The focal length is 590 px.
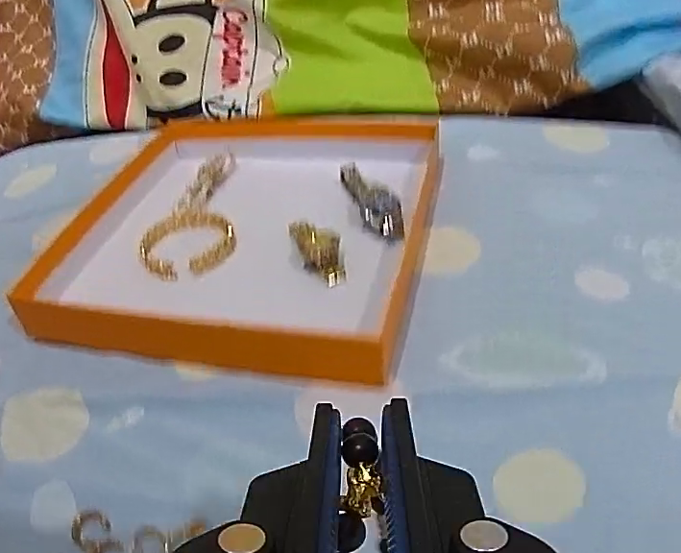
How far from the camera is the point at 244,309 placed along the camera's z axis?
12.21 inches

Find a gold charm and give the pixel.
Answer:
[362,491]

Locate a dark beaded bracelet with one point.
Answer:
(362,552)

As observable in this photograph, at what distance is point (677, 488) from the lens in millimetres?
193

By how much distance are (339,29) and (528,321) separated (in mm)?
391

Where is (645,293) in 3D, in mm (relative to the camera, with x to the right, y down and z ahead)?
(158, 9, 280)

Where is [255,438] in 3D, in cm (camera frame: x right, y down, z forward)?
(-3.6, 6.8, 24.4)

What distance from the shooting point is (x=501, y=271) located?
0.308 metres

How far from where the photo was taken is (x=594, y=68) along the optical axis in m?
0.461

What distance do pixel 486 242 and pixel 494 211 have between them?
0.032 meters

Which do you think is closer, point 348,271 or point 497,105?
point 348,271

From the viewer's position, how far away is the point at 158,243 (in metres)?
0.369

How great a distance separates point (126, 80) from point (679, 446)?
57.4 centimetres

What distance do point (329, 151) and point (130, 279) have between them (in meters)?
0.169

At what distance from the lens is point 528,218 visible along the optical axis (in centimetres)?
34.1

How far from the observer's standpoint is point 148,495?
0.226 meters

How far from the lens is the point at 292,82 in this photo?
1.817 ft

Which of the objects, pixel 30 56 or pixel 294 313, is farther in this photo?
pixel 30 56
